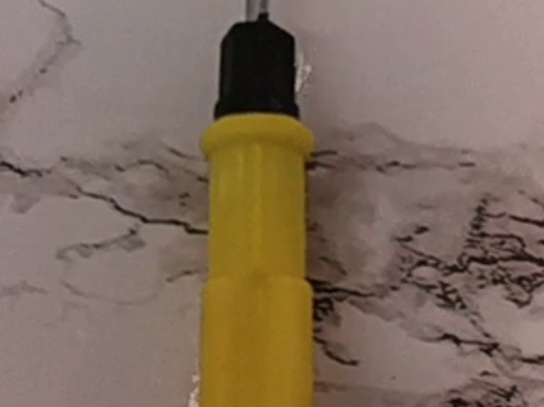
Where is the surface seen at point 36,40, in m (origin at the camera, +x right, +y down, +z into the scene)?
(-0.048, -0.032, 0.122)

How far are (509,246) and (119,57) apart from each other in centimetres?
8.2

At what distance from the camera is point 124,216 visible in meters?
0.113

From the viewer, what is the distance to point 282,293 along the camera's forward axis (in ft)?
0.307

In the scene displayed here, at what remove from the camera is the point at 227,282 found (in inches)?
3.71

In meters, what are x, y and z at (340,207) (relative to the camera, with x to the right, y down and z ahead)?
(0.012, 0.001, 0.114)

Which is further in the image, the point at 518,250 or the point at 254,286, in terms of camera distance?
the point at 518,250

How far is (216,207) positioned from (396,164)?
0.120ft

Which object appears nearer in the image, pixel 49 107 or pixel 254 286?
pixel 254 286

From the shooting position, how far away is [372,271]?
0.366 feet

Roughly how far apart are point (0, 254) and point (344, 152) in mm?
65

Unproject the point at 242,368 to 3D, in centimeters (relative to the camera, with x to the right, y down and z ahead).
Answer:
(-0.4, 2.3, 8.9)

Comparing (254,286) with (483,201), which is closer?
(254,286)

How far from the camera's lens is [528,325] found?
109 mm

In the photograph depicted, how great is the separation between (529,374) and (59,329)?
83 millimetres

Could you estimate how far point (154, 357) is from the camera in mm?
107

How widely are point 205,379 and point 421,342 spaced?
1.53 inches

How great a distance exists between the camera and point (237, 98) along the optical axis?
0.103 meters

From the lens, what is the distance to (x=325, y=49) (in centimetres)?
12.3

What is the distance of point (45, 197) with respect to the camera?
0.113 meters

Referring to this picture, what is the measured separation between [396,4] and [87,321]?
0.086m
